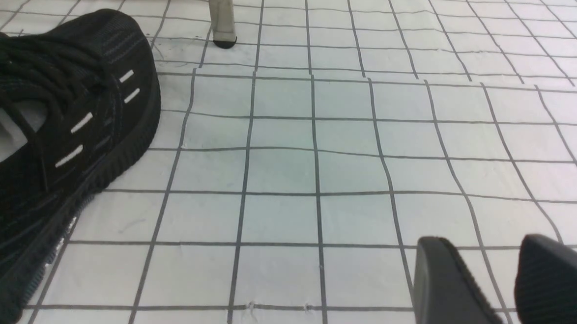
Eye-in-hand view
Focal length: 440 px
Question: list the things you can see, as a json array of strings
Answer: ["black shoe-like item with white dashes", "pale leg with dark foot", "white surface with dark grid lines", "dark gripper fingers"]

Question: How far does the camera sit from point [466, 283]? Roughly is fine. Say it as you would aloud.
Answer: nine centimetres

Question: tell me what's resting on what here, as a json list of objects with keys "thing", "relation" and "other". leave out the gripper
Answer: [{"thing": "black shoe-like item", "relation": "on", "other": "white gridded surface"}, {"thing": "pale leg with dark foot", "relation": "on", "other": "white gridded surface"}]

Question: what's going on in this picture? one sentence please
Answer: a close view of a white surface with a dark grid of lines, with a black shoe-like item with white dashes at the left, a pale leg with a dark foot at the top, and dark gripper fingers at the bottom right.

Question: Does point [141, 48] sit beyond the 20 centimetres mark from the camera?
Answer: yes

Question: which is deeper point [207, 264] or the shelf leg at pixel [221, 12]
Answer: the shelf leg at pixel [221, 12]

